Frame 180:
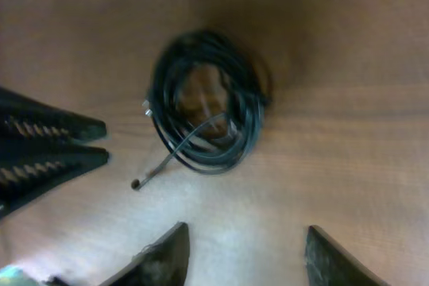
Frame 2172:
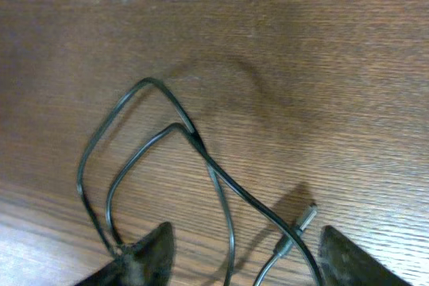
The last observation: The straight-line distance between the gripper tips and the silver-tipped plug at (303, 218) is 5.7 cm.
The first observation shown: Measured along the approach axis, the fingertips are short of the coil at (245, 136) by 10.7 cm.
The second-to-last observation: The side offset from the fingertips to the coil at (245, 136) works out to 0.4 cm left.
